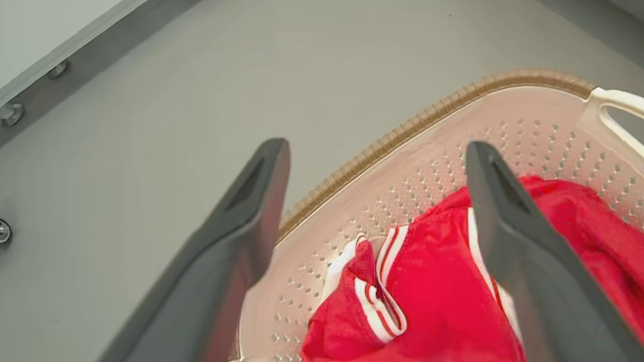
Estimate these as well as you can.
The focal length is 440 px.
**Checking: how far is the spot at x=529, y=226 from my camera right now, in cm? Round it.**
8 cm.

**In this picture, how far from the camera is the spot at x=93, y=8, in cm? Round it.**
57 cm.

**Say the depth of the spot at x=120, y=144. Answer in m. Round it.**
0.59 m.

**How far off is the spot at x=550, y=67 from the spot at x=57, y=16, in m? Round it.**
0.59 m.

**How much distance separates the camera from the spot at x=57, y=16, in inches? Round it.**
22 in.

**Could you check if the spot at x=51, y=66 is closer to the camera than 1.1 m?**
Yes.

